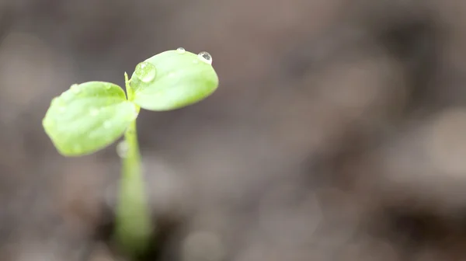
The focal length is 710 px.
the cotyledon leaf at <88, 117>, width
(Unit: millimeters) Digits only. 9
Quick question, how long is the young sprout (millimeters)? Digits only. 26
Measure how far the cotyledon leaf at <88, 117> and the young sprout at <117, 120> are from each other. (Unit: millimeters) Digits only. 4
